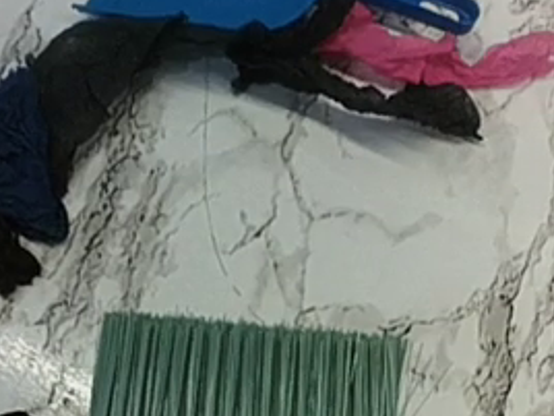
Give me the range from the camera to pixel (94, 313). around 10.7 inches
Is it more than 6.5 inches from the camera to pixel (422, 394)? yes
Distance of pixel (158, 278) from camera < 20 inches? yes
the depth at pixel (344, 270)? around 11.1 inches
Find the distance between pixel (298, 170) and the camera. around 11.9 inches
the depth at pixel (333, 61)? around 12.6 inches
Pixel (3, 276) — depth? around 10.6 inches
